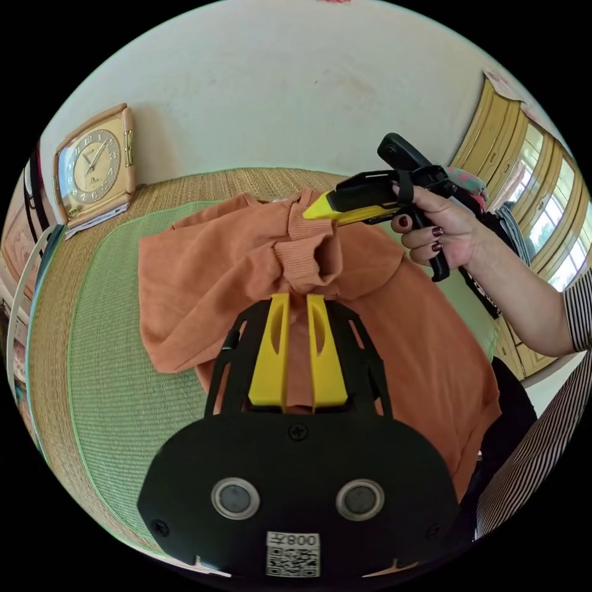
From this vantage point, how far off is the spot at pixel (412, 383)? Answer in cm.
It's roughly 25.7 cm from the lens.
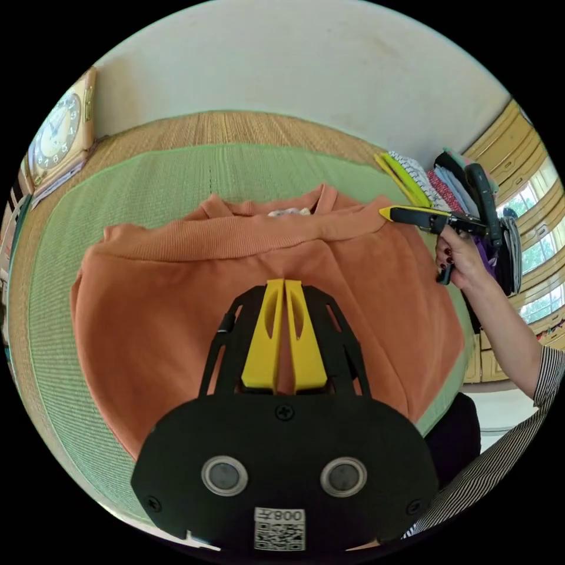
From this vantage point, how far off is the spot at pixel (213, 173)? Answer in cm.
It's roughly 23.7 cm from the lens.
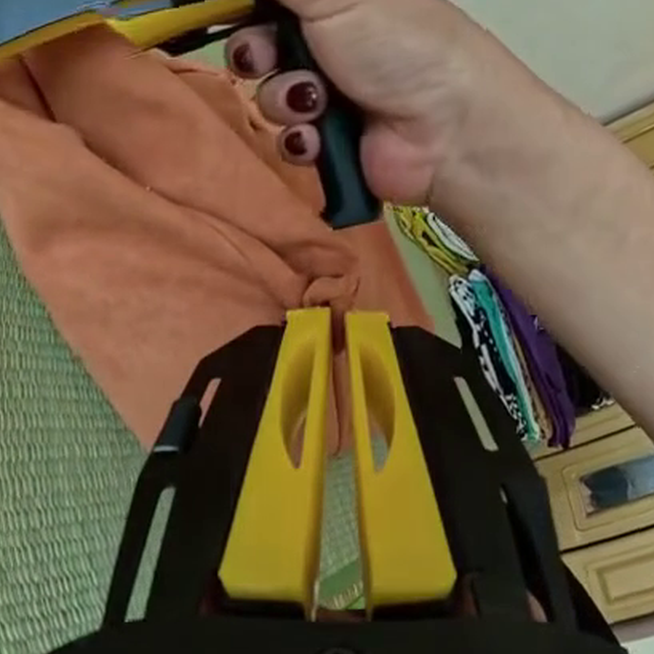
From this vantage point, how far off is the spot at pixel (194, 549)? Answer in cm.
It's roughly 6.7 cm from the lens.
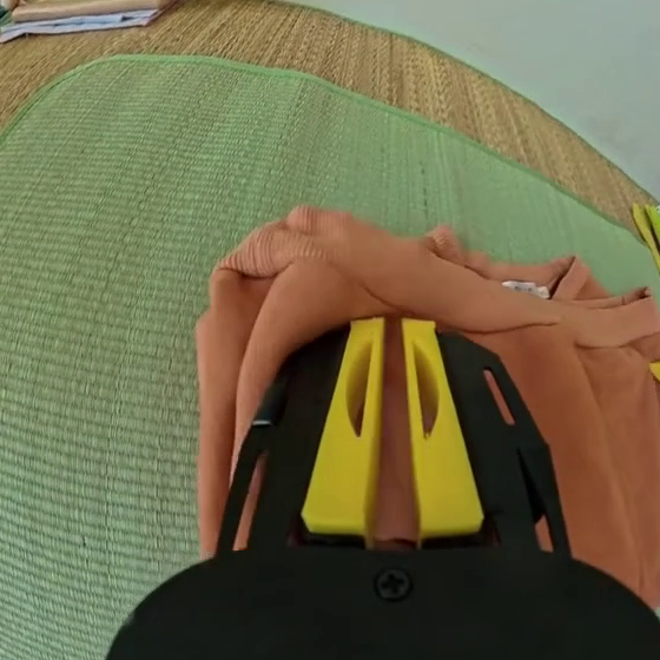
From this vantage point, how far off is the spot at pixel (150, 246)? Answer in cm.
It's roughly 22.3 cm from the lens.
